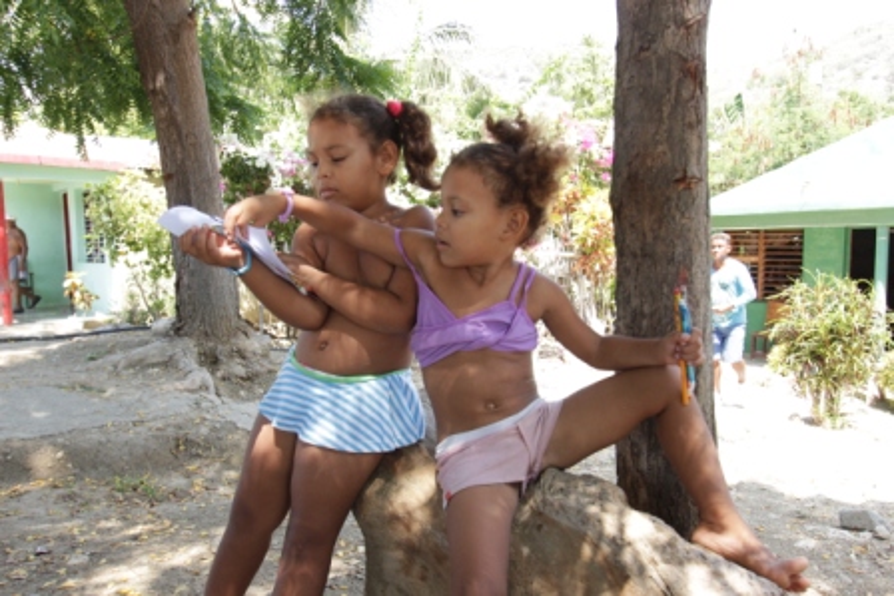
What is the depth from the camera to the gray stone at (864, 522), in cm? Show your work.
Opposite edges: (838, 515), (889, 529)
True span across the view ~ 29.4 cm
Span in pixels = sqrt((889 - 838)**2 + (529 - 515)**2) = 53 px
Focal length ~ 780 px
Depth = focal length * true span / span in pixels = 780 * 29.4 / 53 = 432.7 cm
